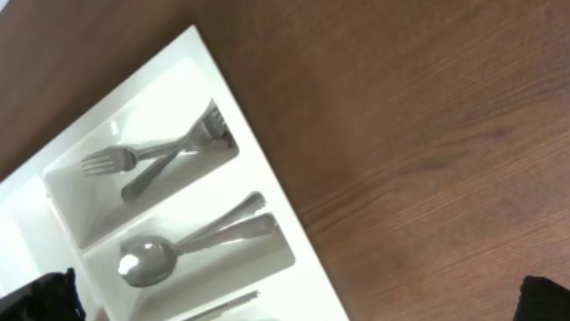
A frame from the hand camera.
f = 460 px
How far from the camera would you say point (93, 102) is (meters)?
About 0.524 m.
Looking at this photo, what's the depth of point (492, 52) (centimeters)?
About 33.4 cm.
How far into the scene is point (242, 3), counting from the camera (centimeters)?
About 41.7 cm.
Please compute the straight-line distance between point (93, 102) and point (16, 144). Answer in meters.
About 0.155 m.
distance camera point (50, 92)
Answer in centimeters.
About 55.2 cm.
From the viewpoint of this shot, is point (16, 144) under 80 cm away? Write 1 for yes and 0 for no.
1
